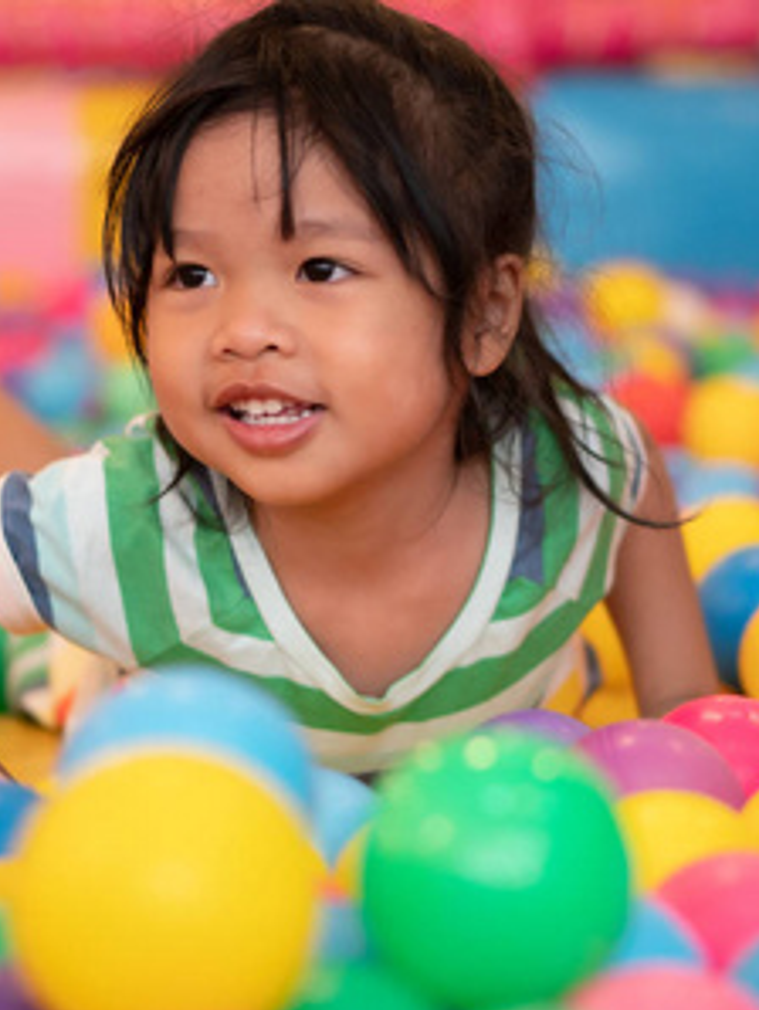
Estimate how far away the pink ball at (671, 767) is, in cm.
94.3
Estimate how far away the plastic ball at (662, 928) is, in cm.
69.5
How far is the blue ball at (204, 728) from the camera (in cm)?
69.5
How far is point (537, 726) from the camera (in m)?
1.06
